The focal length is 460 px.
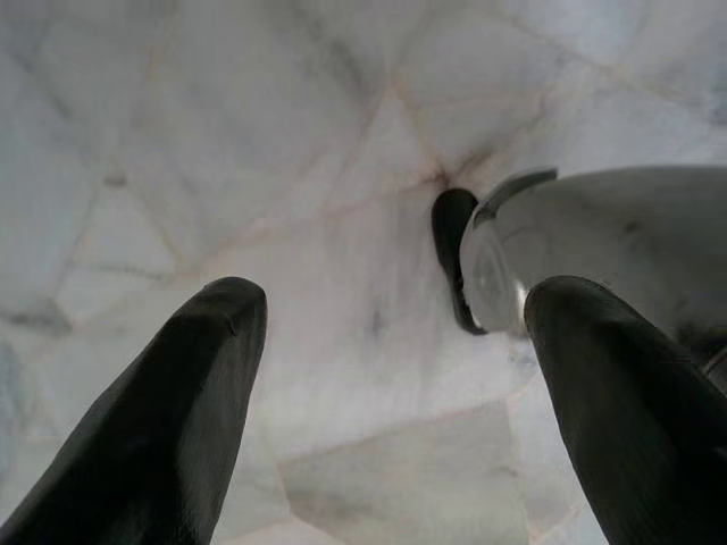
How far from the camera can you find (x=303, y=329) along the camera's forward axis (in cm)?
64.4

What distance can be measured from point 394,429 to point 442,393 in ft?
0.280

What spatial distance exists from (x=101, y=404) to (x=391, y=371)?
59.5cm

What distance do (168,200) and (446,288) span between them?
0.402 m

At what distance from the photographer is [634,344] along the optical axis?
0.227 ft

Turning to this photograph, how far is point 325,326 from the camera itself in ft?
2.106

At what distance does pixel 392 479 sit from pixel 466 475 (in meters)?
0.104

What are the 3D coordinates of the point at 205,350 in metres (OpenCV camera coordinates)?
(-0.024, 0.012, 0.068)

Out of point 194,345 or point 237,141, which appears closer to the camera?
point 194,345

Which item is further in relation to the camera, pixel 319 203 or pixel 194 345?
pixel 319 203

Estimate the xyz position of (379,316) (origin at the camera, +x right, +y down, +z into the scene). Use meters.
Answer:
(0.019, 0.065, 0.634)

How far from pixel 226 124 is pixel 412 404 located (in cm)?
46.1

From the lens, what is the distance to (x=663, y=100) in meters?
0.579

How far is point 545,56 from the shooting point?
1.919 ft

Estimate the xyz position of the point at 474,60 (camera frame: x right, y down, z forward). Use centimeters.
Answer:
(13.9, -26.9, 59.1)

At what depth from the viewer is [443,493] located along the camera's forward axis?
647 mm

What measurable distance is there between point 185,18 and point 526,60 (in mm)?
449

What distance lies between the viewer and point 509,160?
0.600 metres

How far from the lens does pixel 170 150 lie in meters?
0.627

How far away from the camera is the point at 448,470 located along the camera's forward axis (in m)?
0.644

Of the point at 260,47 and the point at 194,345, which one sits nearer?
the point at 194,345
